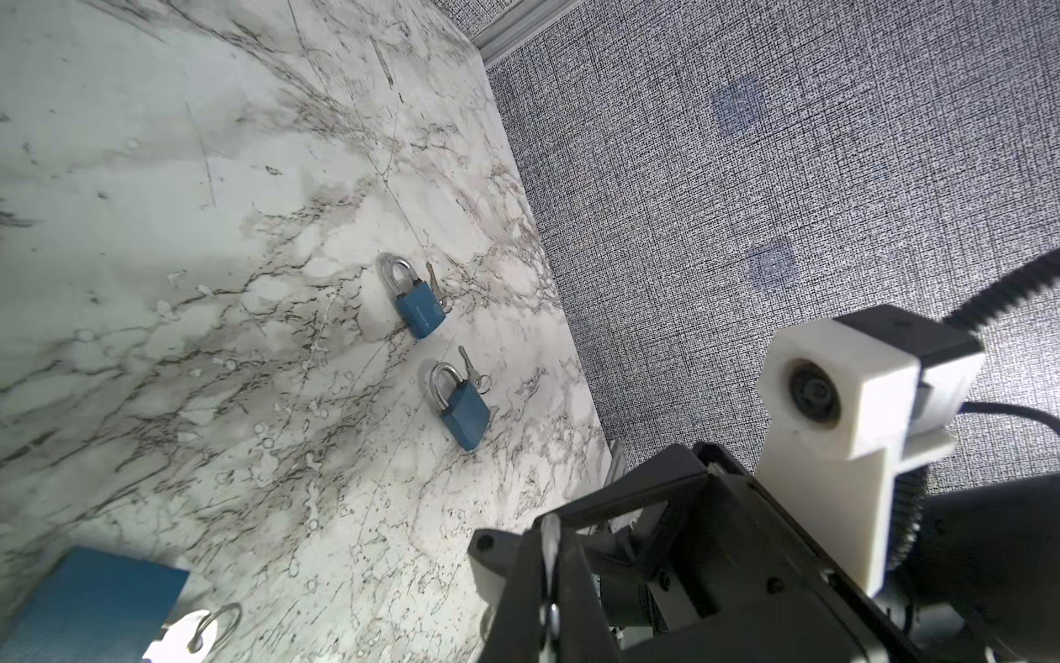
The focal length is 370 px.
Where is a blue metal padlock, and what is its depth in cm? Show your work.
Pixel: (421, 309)
Endpoints: (400, 257), (434, 329)
Size in pixels = sqrt((434 - 400)**2 + (329 - 257)**2) = 80 px
Physical size ~ 6.3 cm
Depth = focal length * physical size / size in pixels = 370 * 6.3 / 80 = 29.1 cm
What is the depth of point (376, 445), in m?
0.244
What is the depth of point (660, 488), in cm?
15.2
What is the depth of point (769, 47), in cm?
54.7
